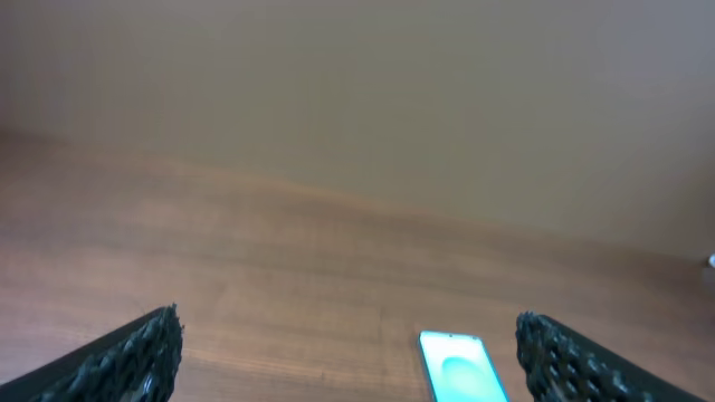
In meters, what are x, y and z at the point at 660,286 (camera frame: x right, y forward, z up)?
(0.502, 0.595, -0.141)

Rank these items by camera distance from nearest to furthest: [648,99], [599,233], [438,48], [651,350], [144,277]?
[144,277] → [651,350] → [438,48] → [648,99] → [599,233]

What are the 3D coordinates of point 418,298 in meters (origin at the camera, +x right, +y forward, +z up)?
(0.070, 0.423, -0.113)

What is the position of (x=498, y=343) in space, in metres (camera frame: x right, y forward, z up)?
(0.150, 0.384, -0.151)

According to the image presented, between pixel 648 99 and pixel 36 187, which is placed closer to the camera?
pixel 36 187

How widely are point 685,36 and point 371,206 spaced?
0.540 metres

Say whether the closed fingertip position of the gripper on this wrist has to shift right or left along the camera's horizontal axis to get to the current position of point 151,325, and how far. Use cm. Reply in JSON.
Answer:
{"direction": "left", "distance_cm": 4.6}

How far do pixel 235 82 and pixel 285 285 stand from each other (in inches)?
13.08

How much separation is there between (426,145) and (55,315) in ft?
1.674

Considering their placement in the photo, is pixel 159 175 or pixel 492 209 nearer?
pixel 159 175

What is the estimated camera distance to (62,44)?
1.692 feet

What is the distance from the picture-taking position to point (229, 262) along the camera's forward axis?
40.1 cm

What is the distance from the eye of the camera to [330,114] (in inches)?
22.63

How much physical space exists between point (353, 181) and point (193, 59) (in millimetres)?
308

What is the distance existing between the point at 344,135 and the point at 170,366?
20.56 inches

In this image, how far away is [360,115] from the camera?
577 mm

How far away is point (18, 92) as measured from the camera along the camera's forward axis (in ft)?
1.782

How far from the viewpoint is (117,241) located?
0.388m

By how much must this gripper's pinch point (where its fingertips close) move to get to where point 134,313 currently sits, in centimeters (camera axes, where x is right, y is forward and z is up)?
(-19.4, 21.7, -6.3)

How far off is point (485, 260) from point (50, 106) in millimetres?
705

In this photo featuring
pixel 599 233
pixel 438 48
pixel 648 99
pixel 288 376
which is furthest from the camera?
pixel 599 233

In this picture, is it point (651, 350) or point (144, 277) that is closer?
point (144, 277)

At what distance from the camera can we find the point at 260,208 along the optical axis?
52.5 centimetres

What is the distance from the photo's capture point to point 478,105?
57.6cm

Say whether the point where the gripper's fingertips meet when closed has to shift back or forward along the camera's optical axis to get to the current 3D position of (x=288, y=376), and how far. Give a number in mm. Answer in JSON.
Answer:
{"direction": "forward", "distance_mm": 197}

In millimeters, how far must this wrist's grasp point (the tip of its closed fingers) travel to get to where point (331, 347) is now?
254

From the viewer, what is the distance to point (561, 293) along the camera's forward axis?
504 mm
